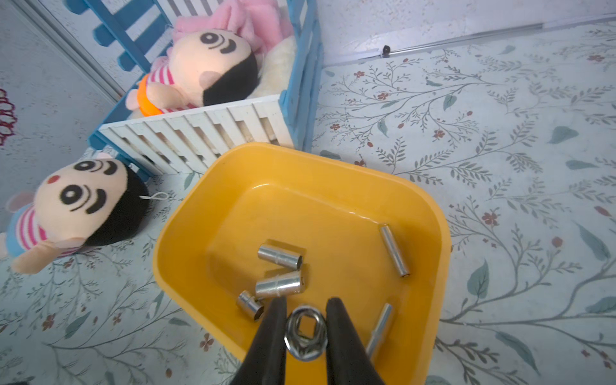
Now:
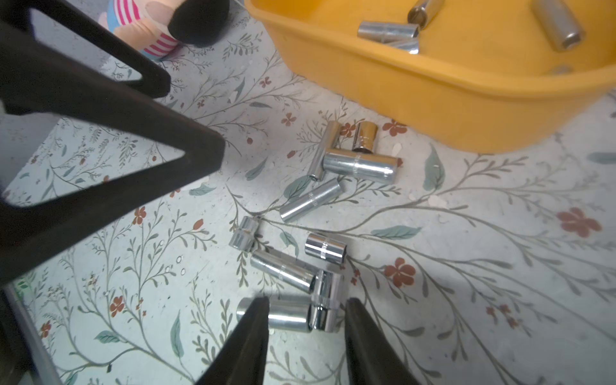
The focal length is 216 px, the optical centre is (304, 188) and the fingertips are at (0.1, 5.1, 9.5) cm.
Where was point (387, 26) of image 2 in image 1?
[279, 253]
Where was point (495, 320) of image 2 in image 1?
out of view
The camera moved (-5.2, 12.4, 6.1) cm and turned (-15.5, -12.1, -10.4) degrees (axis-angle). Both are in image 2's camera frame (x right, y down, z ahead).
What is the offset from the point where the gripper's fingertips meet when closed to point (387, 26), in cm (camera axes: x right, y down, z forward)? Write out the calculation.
Same point in image 1: (279, 253)
Lens distortion: small, but non-square pixels can throw off triangulation
Depth by eye ≈ 17.8 cm
Right of the camera ≈ 6.9 cm
Down from the camera ≈ -12.5 cm
Offset = (right, down, depth) − fingertips = (6.9, -12.5, 17.8) − (0.1, 5.1, 9.5) = (6.8, -17.6, 8.3) cm
Between the fingers? no
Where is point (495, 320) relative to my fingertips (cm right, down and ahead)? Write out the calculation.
Same point in image 1: out of view, so can't triangulate
Depth by eye ≈ 10.7 cm
Right of the camera ≈ 9.5 cm
Down from the camera ≈ 6.1 cm
Offset = (right, down, depth) − fingertips = (9.5, 6.1, 10.7) − (0.1, 5.1, 9.5) = (9.4, 1.0, 1.2) cm
Between the fingers? no
